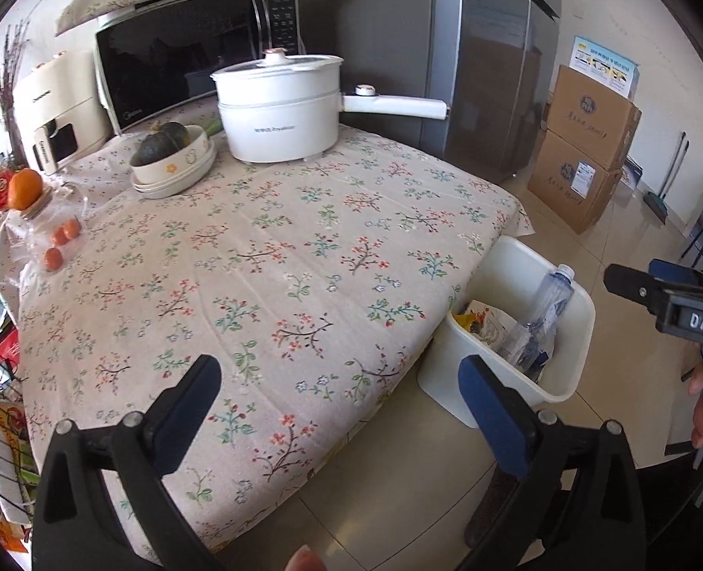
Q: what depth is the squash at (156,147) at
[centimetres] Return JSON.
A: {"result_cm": 34.2}
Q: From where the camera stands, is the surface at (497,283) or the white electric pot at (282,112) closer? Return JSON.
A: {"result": "white electric pot at (282,112)"}
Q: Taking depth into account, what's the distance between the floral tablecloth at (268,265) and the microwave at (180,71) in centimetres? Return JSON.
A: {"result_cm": 48.8}
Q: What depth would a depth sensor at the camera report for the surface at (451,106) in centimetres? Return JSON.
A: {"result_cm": 48.9}
